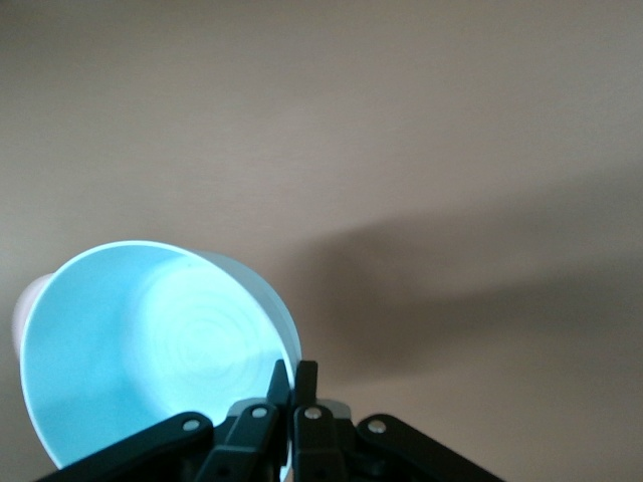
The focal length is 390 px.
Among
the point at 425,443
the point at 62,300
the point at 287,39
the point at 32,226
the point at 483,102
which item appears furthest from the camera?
the point at 32,226

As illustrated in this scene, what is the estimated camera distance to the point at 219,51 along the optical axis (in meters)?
0.306

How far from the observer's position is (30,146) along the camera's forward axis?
0.350 metres

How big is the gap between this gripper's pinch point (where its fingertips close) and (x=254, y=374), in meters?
0.038

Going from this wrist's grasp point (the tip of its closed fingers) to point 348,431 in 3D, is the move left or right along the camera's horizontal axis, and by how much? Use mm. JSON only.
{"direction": "right", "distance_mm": 18}

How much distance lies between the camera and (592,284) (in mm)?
272

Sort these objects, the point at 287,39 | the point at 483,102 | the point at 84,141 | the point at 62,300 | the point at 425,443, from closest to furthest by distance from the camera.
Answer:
the point at 425,443 → the point at 62,300 → the point at 483,102 → the point at 287,39 → the point at 84,141

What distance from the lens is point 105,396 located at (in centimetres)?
18.3

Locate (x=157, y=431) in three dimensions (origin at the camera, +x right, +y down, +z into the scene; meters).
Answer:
(-0.046, 0.053, 0.107)

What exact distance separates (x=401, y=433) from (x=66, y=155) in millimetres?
370

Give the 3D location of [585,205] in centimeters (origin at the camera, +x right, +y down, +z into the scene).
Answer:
(18.0, -2.6, 26.6)

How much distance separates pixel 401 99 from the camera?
283 millimetres

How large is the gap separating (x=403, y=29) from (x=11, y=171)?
1.203 ft

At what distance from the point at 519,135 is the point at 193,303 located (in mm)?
240

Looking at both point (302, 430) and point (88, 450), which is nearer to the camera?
point (302, 430)

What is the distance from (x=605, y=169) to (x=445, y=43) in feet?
0.455

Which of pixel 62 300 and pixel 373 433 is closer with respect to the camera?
pixel 373 433

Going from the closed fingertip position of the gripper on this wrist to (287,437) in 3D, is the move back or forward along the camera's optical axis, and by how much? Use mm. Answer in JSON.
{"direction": "back", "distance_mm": 37}

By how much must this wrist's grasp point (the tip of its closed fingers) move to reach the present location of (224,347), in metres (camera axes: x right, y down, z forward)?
(-0.039, -0.007, 0.030)

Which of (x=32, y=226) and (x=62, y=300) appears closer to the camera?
(x=62, y=300)

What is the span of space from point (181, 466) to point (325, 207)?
22.5cm

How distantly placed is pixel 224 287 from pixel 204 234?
0.506 feet

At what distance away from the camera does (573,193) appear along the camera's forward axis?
0.266m

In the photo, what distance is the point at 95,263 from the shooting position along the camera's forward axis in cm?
16.2

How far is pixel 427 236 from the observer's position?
11.51 inches

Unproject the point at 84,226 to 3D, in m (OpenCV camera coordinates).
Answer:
(-0.218, -0.015, 0.351)

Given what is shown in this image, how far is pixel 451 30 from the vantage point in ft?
0.886
